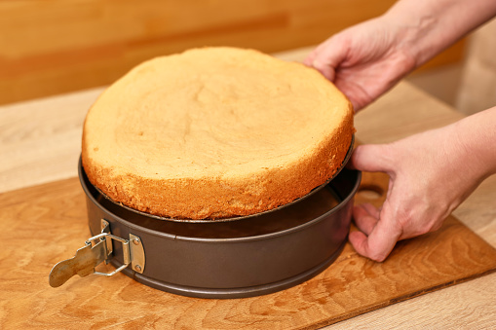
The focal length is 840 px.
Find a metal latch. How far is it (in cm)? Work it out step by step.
Location: (98, 256)
Edge pixels: (50, 273), (141, 243)
Size in the image = √((141 - 50)² + (273 - 243)²) = 96 px
Actual size ≈ 8.5 cm
Distance from the camera = focal length × actual size / size in the image = 840 × 8.5 / 96 = 74.4 cm
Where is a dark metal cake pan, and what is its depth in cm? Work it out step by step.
Location: (231, 242)
Edge pixels: (95, 235), (346, 237)
Size in the image = √((346 - 95)² + (237 - 235)²) = 251 px
Actual size ≈ 22.4 cm
Distance from the camera = focal length × actual size / size in the image = 840 × 22.4 / 251 = 75.0 cm
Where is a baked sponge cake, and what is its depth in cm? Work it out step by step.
Location: (214, 134)
Edge pixels: (82, 146), (351, 123)
Size in the image = √((351 - 82)² + (146 - 123)²) = 270 px
Actual size ≈ 24.9 cm
Distance from the camera = focal length × actual size / size in the image = 840 × 24.9 / 270 = 77.5 cm
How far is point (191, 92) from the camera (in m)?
0.846
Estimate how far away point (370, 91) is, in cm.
95.2
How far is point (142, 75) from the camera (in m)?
0.884
